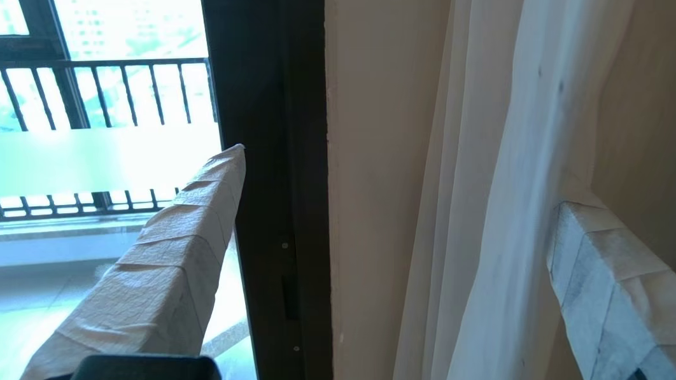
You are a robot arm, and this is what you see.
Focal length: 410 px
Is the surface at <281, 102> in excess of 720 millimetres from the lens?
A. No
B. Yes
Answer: A
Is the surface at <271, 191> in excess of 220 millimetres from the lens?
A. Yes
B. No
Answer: A
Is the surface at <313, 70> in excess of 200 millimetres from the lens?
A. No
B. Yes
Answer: B
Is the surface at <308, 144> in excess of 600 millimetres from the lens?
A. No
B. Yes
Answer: A
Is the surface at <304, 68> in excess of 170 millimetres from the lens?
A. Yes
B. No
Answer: A
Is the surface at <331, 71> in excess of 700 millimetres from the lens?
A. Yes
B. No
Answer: B
